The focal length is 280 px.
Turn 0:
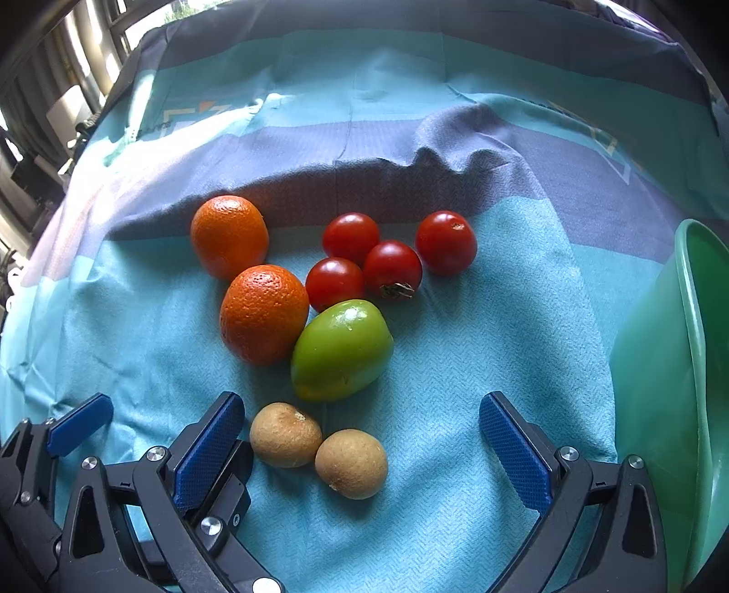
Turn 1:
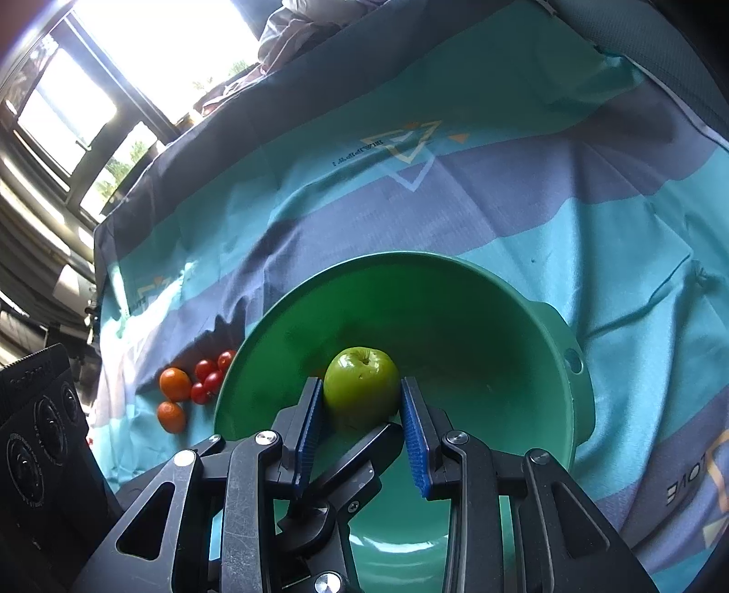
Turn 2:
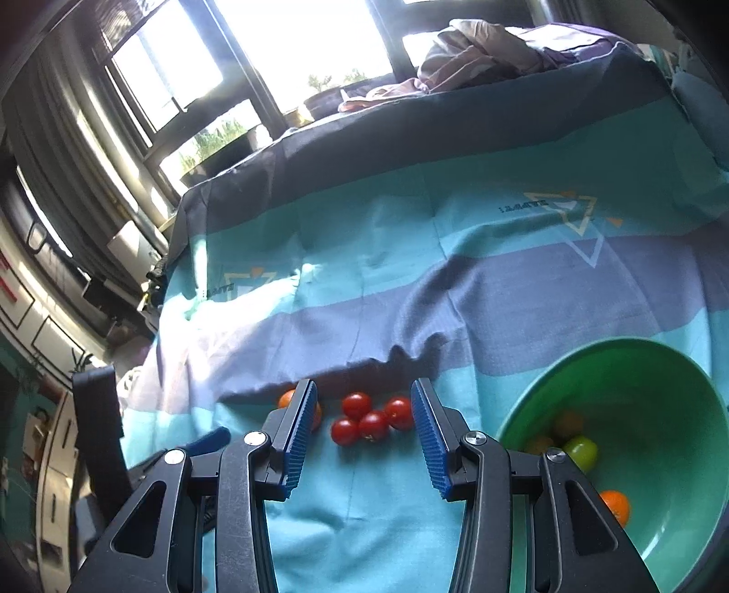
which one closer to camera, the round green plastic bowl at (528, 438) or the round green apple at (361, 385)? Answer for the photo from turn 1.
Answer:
The round green apple, by the look of it.
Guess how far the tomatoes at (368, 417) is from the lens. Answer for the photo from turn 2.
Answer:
238 millimeters or so.
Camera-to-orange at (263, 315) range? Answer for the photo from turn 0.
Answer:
I'd estimate 99 millimeters.
